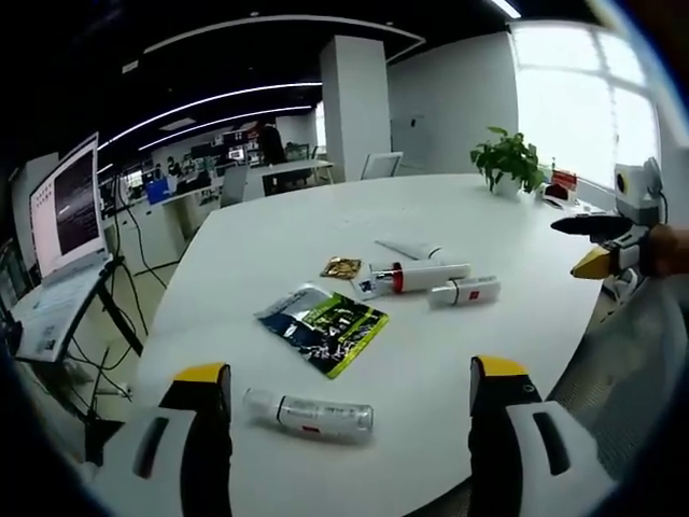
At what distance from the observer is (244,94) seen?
3.967 m

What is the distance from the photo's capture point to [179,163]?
13.029 feet

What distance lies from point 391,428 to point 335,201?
0.768m

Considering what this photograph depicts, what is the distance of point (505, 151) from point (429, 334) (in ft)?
3.177

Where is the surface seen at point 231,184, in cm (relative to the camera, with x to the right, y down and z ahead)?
(-109.9, -68.0, 184.0)

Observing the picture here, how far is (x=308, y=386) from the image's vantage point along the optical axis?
8.51 inches

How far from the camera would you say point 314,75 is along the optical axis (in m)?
3.841

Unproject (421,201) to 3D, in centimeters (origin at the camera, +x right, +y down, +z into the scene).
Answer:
(26.0, -20.2, 78.0)

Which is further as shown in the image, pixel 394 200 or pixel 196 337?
pixel 394 200

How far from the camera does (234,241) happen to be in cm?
58.3

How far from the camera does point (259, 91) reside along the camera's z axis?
4029 mm

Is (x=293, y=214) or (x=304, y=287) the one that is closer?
(x=304, y=287)

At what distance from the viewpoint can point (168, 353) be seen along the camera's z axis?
9.33 inches

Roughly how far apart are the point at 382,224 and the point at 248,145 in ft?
16.535

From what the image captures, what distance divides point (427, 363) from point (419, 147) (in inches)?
140.72

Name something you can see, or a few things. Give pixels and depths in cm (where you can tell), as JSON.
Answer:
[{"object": "stand", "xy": [112, 306]}, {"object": "white table", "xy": [279, 232], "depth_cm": 61.2}, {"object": "flat white tube", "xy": [409, 251], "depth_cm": 45.8}, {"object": "potted plant", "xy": [509, 164], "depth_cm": 76.3}, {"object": "red label", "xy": [469, 293], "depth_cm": 29.9}, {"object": "red band", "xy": [398, 278]}]

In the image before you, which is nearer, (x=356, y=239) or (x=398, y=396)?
(x=398, y=396)

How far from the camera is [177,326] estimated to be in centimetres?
29.0
